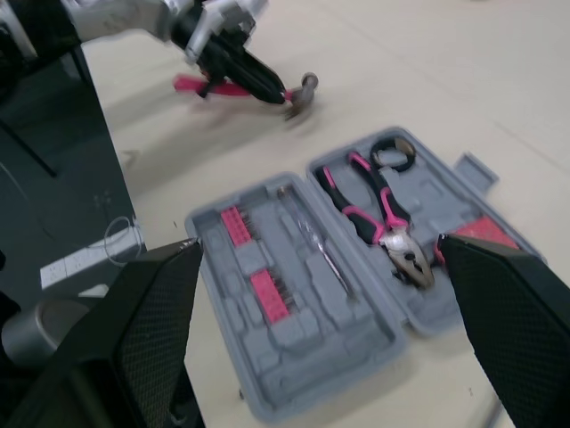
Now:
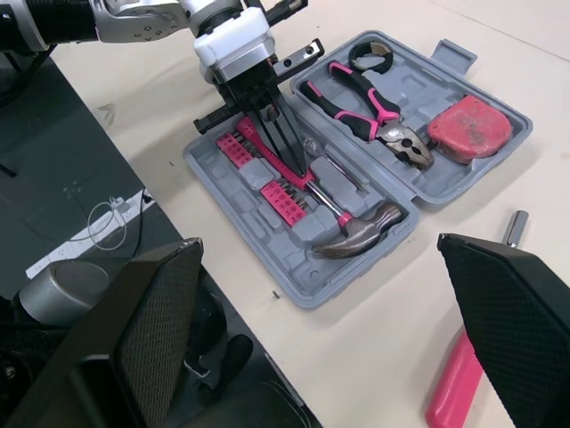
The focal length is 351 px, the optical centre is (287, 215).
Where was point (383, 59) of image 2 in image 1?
[405, 157]
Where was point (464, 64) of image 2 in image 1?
[484, 183]
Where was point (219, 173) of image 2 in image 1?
[217, 245]
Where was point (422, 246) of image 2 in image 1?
[405, 376]
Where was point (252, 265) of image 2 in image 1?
[225, 354]
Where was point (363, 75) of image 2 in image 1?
[380, 171]
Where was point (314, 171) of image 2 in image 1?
[309, 267]
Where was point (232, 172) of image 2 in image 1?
[228, 248]
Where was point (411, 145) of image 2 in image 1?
[413, 259]
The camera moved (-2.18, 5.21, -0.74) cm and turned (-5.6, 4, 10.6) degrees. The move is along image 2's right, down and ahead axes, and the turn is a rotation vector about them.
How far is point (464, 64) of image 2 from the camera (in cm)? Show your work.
Same point in image 1: (484, 183)
Lens distortion: small
With the camera's turn undone = (484, 183) rotated by (5.6, -4, -10.6) degrees = (444, 117)
Disparity in y = 117 - 64 = 53 px
Pixels from centre = 117 - 215 = -98 px
Depth = (focal length * move down - pixels from centre * move ahead) / disparity = (351 * 5.21 - (-98) * (-0.74)) / 53 = (1828.71 - 72.52) / 53 = 1756.19 / 53 = 33.1 cm
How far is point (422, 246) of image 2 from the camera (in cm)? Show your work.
Same point in image 1: (405, 376)
Lens distortion: small
With the camera's turn undone = (405, 376) rotated by (5.6, -4, -10.6) degrees = (398, 313)
Disparity in y = 313 - 246 = 67 px
Pixels from centre = 313 - 215 = 98 px
Depth = (focal length * move down - pixels from centre * move ahead) / disparity = (351 * 5.21 - 98 * (-0.74)) / 67 = (1828.71 - (-72.52)) / 67 = 1901.23 / 67 = 28.4 cm
